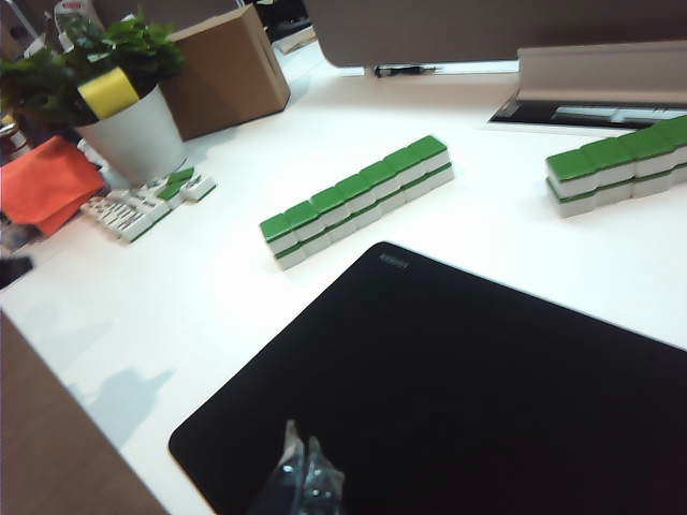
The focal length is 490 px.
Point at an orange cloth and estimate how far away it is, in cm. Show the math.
Location: (42, 182)
Edges: (7, 217), (82, 152)
Size in pixels = √((82 - 7)² + (217 - 152)²) = 99 px
True size ≈ 15.9 cm
Depth = focal length × true size / size in pixels = 490 × 15.9 / 99 = 78.7 cm
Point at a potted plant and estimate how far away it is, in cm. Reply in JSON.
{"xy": [137, 134], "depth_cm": 78.7}
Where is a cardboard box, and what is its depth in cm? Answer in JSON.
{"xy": [225, 70], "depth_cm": 88.4}
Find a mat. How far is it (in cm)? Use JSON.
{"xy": [463, 387], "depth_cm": 36.4}
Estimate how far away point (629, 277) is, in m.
0.393
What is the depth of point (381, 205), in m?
0.562
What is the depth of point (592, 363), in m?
0.346
